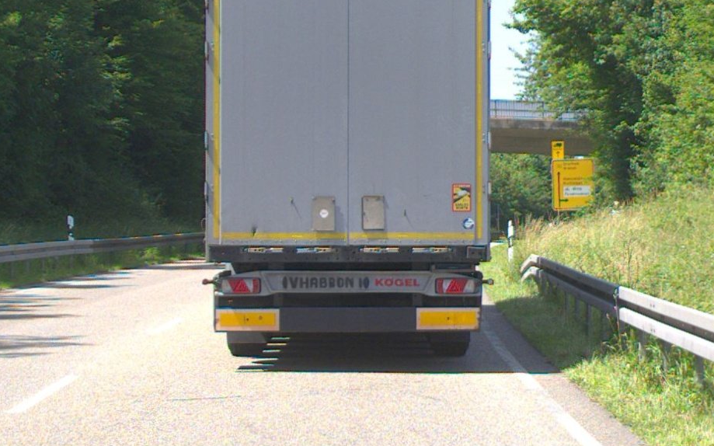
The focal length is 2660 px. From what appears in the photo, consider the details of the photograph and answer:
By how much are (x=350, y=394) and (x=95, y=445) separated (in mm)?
4777

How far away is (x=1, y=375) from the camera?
23156 millimetres

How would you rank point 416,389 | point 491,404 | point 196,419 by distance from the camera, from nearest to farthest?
point 196,419 → point 491,404 → point 416,389

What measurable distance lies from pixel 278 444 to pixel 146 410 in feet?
9.64

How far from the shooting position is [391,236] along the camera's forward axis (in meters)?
23.1

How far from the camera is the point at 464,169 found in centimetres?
2305

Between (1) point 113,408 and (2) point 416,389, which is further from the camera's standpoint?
(2) point 416,389

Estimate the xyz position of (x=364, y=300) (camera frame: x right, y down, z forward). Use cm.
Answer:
(8, 74, 2580)

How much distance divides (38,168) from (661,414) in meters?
60.8

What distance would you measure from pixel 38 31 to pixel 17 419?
4952 centimetres

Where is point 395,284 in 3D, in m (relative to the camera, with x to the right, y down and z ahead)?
(0.33, 0.53, 23.02)

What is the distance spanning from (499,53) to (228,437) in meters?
6.52

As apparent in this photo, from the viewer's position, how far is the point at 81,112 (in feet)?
263

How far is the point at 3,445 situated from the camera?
16.6 meters

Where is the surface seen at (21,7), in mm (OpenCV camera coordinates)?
(-9495, -6060, 75471)

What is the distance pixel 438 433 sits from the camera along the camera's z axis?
17.6 m

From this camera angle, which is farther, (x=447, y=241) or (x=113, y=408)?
(x=447, y=241)

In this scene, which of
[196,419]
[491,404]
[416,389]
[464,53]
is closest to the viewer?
[196,419]

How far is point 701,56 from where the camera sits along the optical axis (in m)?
68.4

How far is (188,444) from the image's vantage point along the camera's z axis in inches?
658

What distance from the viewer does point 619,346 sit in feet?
84.1

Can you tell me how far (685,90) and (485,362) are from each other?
4963 centimetres
